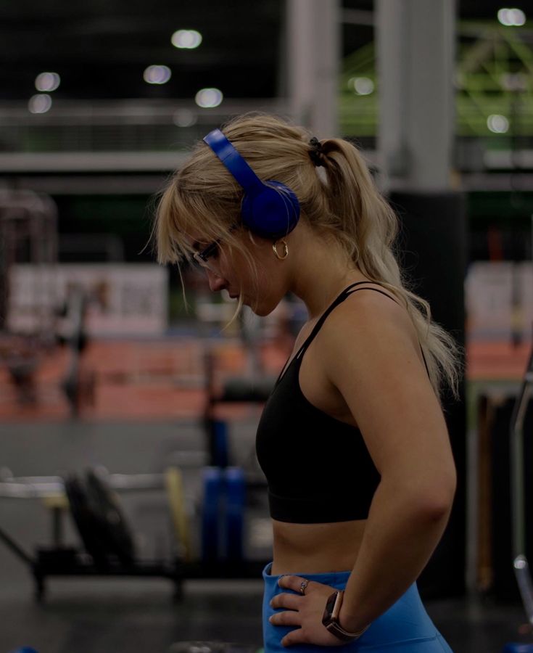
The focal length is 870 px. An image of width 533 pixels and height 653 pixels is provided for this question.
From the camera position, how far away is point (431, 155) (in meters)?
3.69

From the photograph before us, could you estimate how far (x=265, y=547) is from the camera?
4.36 meters

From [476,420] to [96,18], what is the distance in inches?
615

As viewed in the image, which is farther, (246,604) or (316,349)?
(246,604)

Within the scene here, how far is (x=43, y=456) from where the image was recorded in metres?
6.68

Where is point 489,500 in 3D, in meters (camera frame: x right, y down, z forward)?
(0.93, 0.73, 3.65)

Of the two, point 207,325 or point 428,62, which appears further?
point 207,325

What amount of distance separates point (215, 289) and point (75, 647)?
2.46 metres

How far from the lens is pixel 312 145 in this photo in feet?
3.74

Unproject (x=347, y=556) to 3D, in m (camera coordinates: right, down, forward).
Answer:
(0.10, 0.28, 1.07)

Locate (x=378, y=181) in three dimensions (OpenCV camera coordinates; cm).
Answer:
(37, -47, 287)

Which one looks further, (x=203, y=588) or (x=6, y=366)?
(x=6, y=366)

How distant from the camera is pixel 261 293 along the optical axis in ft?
3.63

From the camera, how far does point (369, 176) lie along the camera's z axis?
117 cm

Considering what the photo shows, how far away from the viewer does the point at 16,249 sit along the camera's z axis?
43.8 feet

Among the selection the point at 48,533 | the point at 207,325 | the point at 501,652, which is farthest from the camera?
the point at 207,325

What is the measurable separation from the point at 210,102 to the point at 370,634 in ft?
80.0

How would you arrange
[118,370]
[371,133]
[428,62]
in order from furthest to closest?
[371,133]
[118,370]
[428,62]

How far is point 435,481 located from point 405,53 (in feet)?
10.1

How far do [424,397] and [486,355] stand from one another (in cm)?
1252

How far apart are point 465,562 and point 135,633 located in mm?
1309

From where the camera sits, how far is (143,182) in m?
17.1

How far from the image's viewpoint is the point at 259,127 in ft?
3.63
